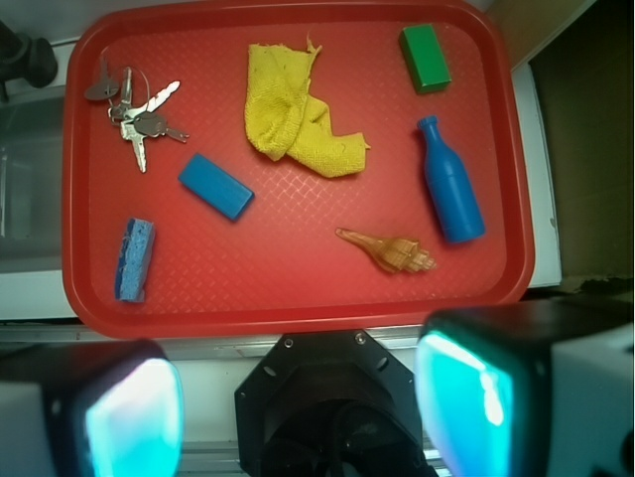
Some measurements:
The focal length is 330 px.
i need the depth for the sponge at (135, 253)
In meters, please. 0.263m
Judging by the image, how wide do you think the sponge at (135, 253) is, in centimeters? 2.3cm
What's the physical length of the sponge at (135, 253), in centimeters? 6.7cm
